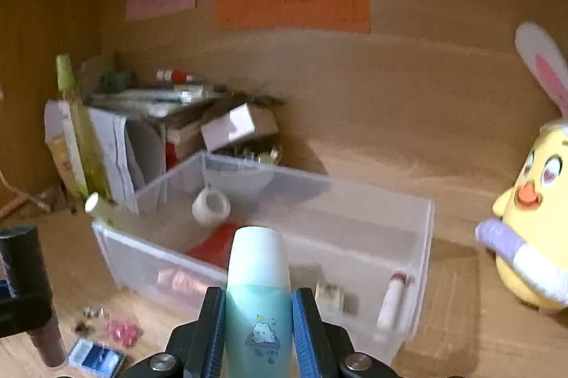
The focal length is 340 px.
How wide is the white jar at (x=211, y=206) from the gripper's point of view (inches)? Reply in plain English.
Edge to edge, the white jar at (x=211, y=206) spans 1.6 inches.

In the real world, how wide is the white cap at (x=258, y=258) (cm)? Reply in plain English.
To grasp the white cap at (x=258, y=258), the gripper must open about 2.3 centimeters.

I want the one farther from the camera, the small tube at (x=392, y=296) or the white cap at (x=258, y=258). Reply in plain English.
Checking the small tube at (x=392, y=296) against the white cap at (x=258, y=258), the farther from the camera turns out to be the small tube.

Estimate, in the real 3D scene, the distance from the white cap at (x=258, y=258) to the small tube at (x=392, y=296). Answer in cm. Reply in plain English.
Measured point to point, the white cap at (x=258, y=258) and the small tube at (x=392, y=296) are 18.1 centimeters apart.

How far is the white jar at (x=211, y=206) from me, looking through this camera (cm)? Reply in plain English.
The estimated depth of the white jar at (x=211, y=206) from the camera is 36.8 centimeters.

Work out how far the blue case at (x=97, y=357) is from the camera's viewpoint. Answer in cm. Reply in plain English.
From the lens, the blue case at (x=97, y=357) is about 23.3 centimeters away.

